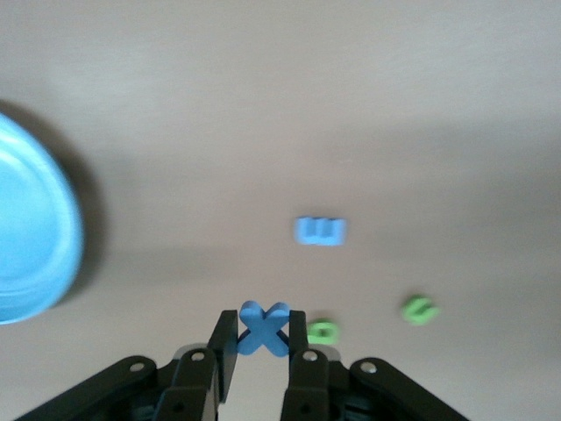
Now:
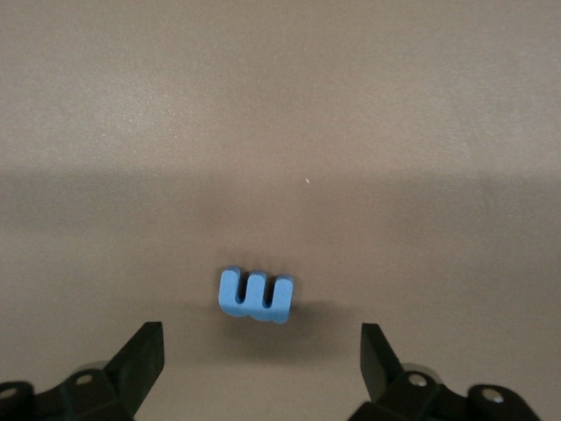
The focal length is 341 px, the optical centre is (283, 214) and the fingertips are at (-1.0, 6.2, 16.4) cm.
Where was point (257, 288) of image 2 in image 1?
[321, 226]
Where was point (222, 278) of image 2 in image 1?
[297, 223]
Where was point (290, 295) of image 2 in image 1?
[342, 228]
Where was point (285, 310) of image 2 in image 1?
[340, 237]
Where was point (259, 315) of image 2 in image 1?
[323, 242]
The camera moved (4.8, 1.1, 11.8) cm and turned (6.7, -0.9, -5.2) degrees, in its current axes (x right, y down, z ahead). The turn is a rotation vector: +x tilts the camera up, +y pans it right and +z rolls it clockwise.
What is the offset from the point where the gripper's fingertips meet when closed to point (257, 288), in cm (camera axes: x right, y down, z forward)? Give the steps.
In image 1: (321, 226)
Lens distortion: small
Without the rotation = (321, 226) rotated by (-6.7, 0.9, 5.2) degrees = (324, 270)
Shift in x = 324 - 257 = 67 px
Pixels from centre = 324 - 283 = 41 px
Depth = (focal length · move right - pixels from centre · move ahead) / shift = (341 · 4.8 - 41 · 11.8) / 67 = (1636.8 - 483.8) / 67 = 1153 / 67 = 17.2 cm
Right of the camera = (x - centre x) · depth / focal length = (257 - 283) · 17.2 / 341 = -1.3 cm
Down from the camera = (y - centre y) · depth / focal length = (288 - 214) · 17.2 / 341 = 3.7 cm
Offset = (right, down, depth) - fingertips = (-1.3, 3.7, 17.2) - (-1.0, 6.2, 16.4) = (-0.3, -2.5, 0.8) cm
Between the fingers? no
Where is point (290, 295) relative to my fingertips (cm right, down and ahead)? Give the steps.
In image 1: (342, 228)
Lens distortion: small
Without the rotation = (342, 228) rotated by (-6.7, 0.9, 5.2) degrees = (345, 274)
Shift in x = 345 - 290 = 55 px
Pixels from centre = 345 - 283 = 62 px
Depth = (focal length · move right - pixels from centre · move ahead) / shift = (341 · 4.8 - 62 · 11.8) / 55 = (1636.8 - 731.6) / 55 = 905.2 / 55 = 16.5 cm
Right of the camera = (x - centre x) · depth / focal length = (290 - 283) · 16.5 / 341 = 0.3 cm
Down from the camera = (y - centre y) · depth / focal length = (295 - 214) · 16.5 / 341 = 3.9 cm
Offset = (right, down, depth) - fingertips = (0.3, 3.9, 16.5) - (-1.0, 6.2, 16.4) = (1.3, -2.3, 0.1) cm
Between the fingers? no
